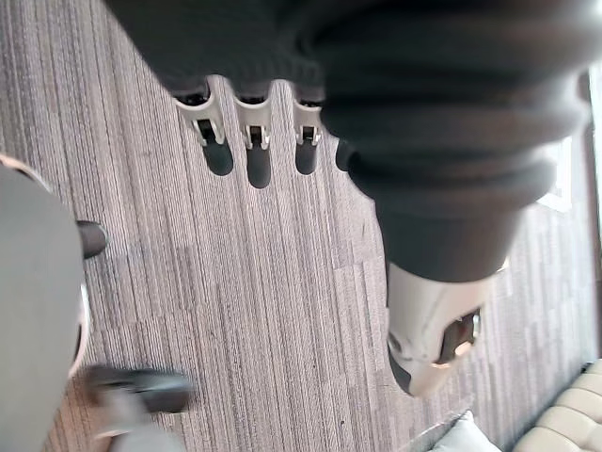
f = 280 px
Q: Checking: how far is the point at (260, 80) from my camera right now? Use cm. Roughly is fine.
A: Approx. 8 centimetres
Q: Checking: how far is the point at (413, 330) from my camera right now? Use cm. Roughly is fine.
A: Approx. 9 centimetres
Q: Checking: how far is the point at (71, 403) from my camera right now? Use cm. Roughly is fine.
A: Approx. 48 centimetres
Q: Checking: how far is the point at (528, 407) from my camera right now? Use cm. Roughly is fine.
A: Approx. 128 centimetres
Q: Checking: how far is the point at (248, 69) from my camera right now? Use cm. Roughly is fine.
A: Approx. 7 centimetres
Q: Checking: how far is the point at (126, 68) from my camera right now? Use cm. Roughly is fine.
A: Approx. 52 centimetres
